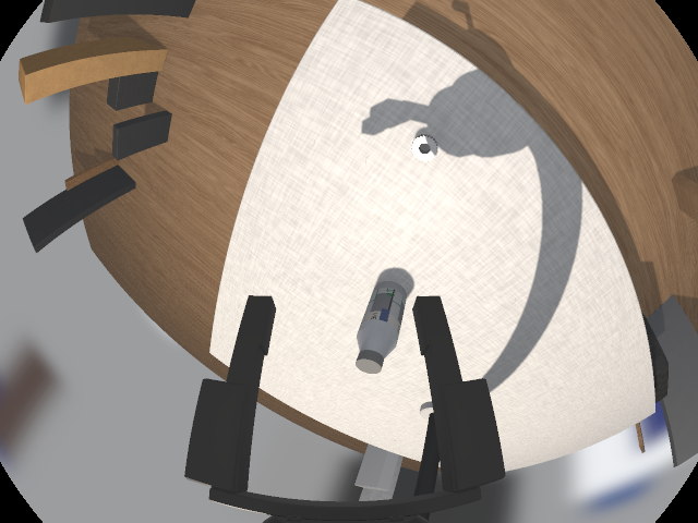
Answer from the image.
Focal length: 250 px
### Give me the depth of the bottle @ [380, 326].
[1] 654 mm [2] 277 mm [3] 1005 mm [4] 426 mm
2

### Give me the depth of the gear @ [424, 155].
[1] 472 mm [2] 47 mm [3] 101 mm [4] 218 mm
4

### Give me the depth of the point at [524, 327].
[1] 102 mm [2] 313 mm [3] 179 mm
2

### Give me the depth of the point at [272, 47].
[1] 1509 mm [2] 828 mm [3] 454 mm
2

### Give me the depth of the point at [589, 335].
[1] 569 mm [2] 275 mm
2

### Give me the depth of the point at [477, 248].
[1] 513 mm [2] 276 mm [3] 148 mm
2

